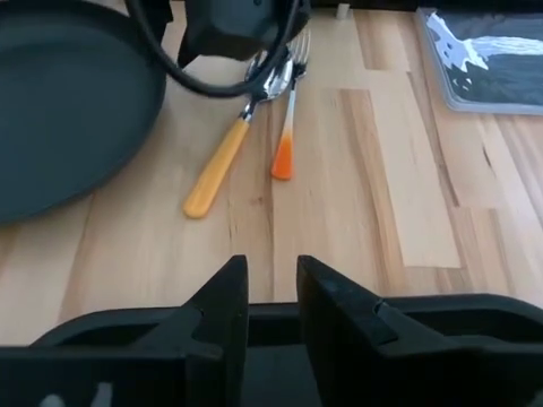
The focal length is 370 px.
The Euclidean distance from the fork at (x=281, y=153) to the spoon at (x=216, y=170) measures 5.5 centimeters.
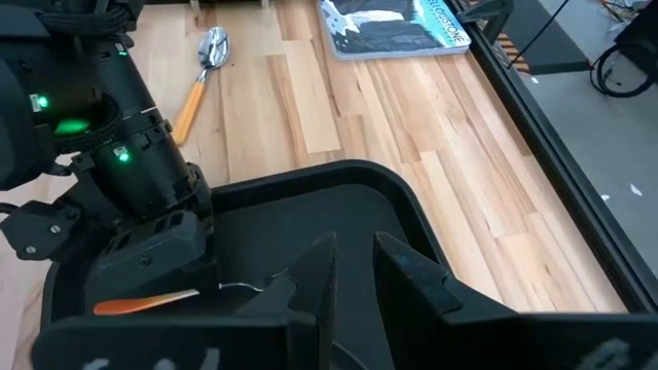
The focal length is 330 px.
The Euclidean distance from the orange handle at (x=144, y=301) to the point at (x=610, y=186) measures 187.8 centimeters.
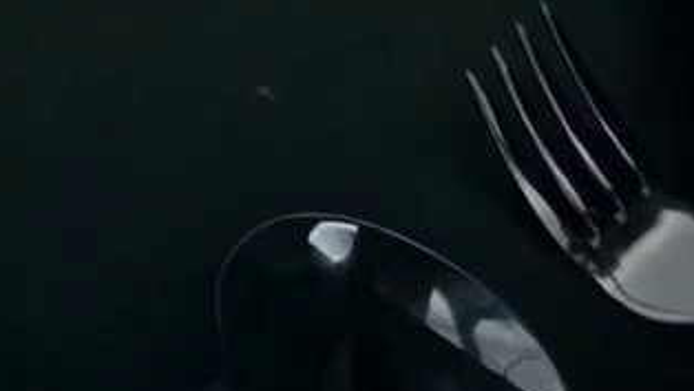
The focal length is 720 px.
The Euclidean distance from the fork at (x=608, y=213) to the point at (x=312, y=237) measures 4.7 centimeters.
